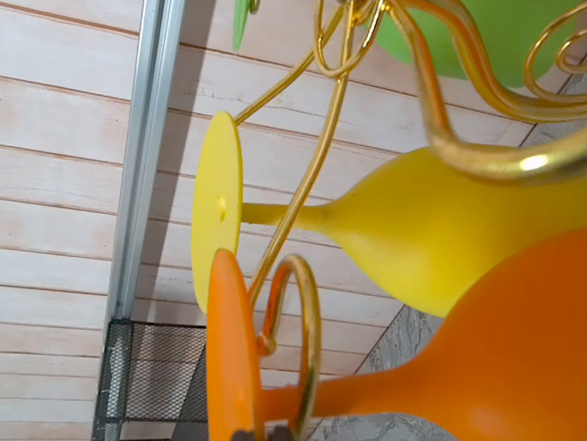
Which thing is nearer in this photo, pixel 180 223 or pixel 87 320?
pixel 180 223

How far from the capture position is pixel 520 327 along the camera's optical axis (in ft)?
0.420

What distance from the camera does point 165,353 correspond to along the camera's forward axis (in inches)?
28.82

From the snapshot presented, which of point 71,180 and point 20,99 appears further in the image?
point 71,180

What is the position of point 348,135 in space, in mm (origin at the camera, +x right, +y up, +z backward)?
(54, 84, -503)

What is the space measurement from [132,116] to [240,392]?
33.4cm

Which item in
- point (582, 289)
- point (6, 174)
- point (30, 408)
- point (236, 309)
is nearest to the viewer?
point (236, 309)

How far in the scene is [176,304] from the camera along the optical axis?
66.3 cm

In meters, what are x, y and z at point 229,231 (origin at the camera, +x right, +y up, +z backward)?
(-0.026, -0.003, -0.188)

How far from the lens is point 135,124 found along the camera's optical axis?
0.396 m

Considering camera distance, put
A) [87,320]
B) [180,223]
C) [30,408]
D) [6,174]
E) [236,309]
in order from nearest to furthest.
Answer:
[236,309] < [6,174] < [180,223] < [87,320] < [30,408]

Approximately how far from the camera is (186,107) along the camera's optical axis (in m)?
0.454

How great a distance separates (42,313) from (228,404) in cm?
61.7

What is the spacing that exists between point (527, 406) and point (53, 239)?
1.772 feet

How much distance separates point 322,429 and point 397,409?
2.669 ft

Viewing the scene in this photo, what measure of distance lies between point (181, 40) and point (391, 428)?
21.45 inches

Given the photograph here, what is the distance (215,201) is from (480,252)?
0.110 meters

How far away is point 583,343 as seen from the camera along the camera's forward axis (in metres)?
0.123

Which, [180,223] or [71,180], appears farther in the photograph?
[180,223]

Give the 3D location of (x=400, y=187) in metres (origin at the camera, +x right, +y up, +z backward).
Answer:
(0.045, 0.014, -0.214)

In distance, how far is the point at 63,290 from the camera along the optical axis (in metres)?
0.608

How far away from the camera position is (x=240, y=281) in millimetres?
109

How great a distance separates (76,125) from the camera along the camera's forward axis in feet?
1.476
